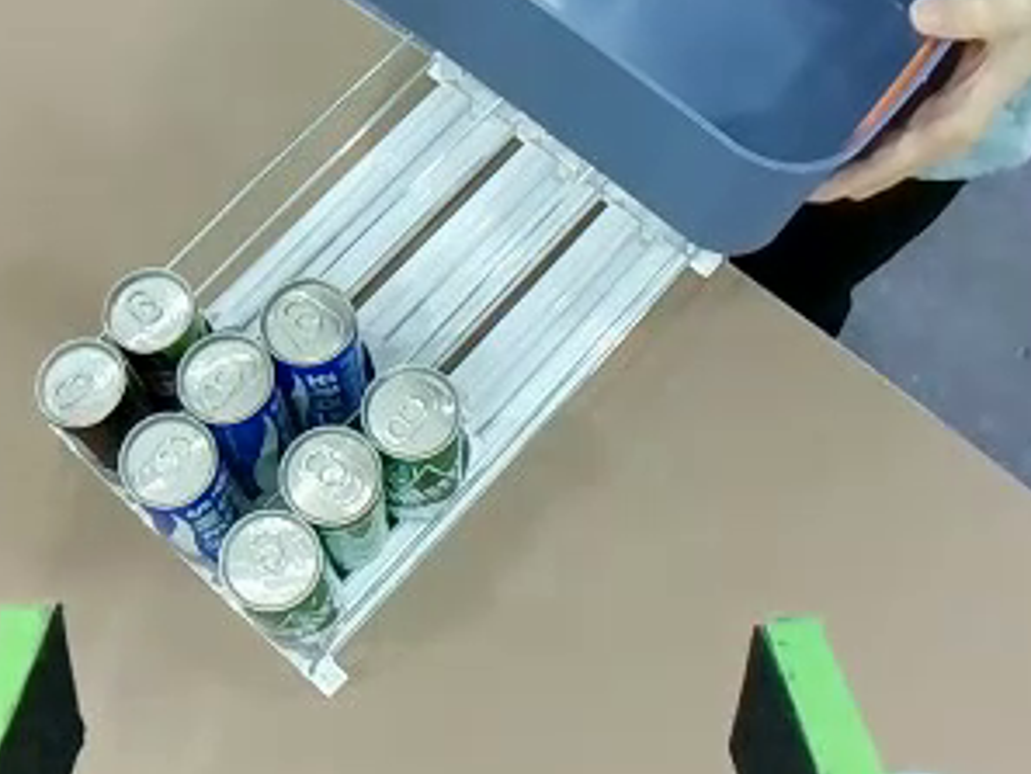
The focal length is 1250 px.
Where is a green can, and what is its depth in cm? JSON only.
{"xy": [414, 421], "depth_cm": 63.0}
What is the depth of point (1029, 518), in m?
0.724
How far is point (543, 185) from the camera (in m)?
0.836
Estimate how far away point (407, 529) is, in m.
0.745
